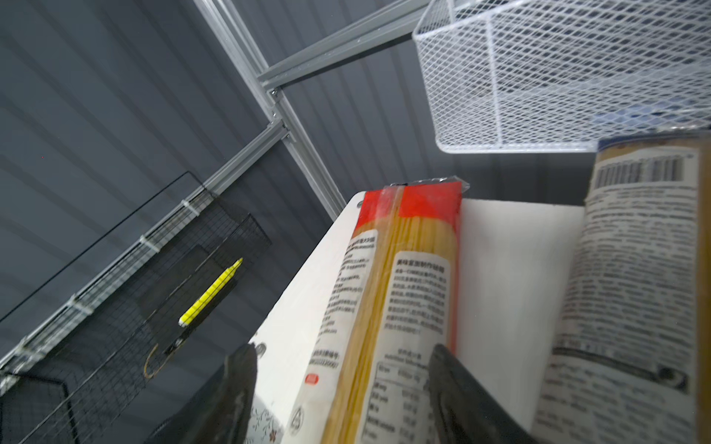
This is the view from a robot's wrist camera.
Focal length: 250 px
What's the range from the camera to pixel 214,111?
Seen from the camera, pixel 214,111 lies at a depth of 20.1 inches.

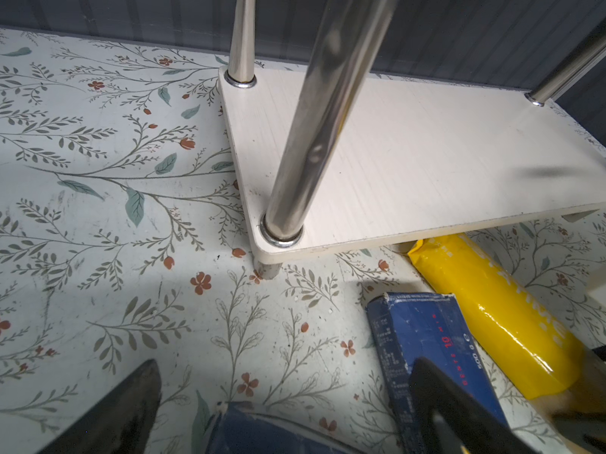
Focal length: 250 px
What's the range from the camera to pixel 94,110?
Seen from the camera, pixel 94,110 lies at a depth of 10.1 inches.

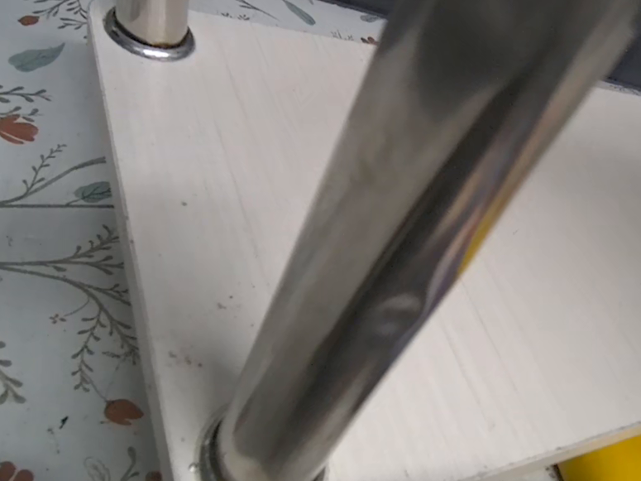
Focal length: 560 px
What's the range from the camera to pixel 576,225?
Seen from the camera, pixel 576,225 lies at a depth of 9.6 inches.

